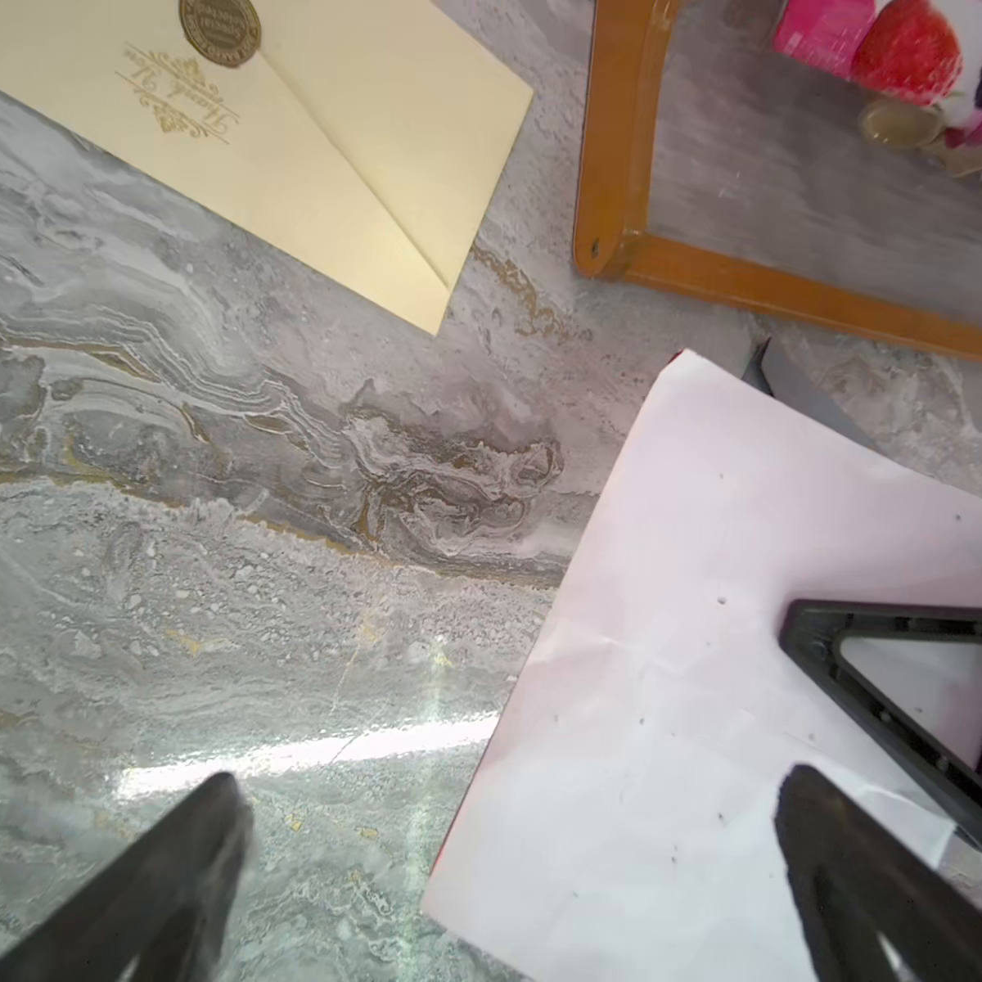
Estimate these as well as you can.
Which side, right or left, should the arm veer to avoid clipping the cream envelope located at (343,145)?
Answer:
Right.
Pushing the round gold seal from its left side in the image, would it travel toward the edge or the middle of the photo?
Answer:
The middle.
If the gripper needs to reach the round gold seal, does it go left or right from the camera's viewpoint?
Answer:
Left.
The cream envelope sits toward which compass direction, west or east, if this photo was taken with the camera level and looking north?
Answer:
West.
